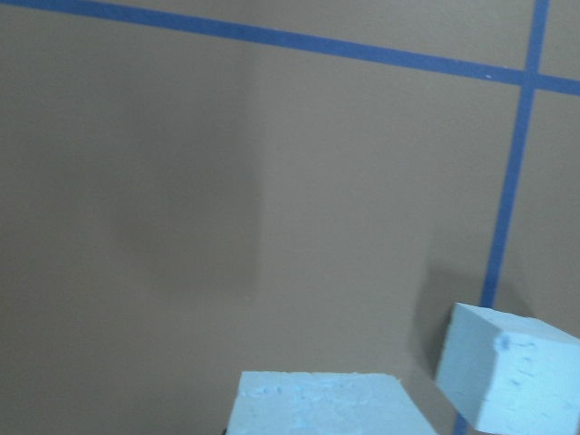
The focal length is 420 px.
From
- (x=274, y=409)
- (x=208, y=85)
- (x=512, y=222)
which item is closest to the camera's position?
(x=274, y=409)

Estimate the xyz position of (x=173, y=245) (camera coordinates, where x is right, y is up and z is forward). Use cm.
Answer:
(-7.5, -1.8, 27.4)

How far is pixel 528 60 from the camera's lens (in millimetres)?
279

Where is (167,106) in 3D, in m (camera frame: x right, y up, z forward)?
(-0.077, 0.070, 0.266)

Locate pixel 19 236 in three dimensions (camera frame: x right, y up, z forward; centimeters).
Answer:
(-17.1, -1.2, 26.7)

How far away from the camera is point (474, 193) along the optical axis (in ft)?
0.933

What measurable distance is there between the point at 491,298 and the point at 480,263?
0.087 ft

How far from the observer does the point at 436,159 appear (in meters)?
0.281

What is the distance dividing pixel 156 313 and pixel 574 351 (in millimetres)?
247

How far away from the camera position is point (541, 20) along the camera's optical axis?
0.909 ft

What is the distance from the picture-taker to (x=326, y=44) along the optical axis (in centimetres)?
26.9

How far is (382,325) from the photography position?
0.946 ft

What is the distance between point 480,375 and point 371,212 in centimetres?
11.6

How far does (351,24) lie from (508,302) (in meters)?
0.215

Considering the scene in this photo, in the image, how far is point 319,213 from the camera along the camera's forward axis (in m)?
0.280

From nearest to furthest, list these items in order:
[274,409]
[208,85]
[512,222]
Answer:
[274,409] < [208,85] < [512,222]

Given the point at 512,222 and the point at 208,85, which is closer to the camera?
the point at 208,85

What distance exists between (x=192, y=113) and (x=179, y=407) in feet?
0.634

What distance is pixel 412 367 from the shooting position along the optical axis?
29.2 centimetres

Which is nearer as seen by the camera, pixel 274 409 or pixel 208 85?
pixel 274 409

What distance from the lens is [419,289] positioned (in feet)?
0.945

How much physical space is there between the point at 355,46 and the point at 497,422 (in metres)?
0.238
